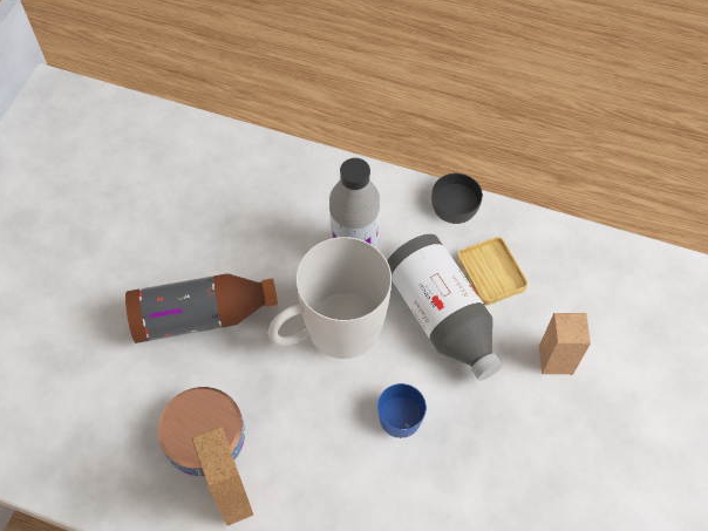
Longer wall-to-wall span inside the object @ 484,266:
7 cm
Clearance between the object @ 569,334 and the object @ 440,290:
5 cm
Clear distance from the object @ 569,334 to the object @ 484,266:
6 cm
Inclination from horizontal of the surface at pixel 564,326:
0°
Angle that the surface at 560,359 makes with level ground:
90°
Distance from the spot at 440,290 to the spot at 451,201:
17 cm
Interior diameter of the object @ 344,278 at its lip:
9 cm
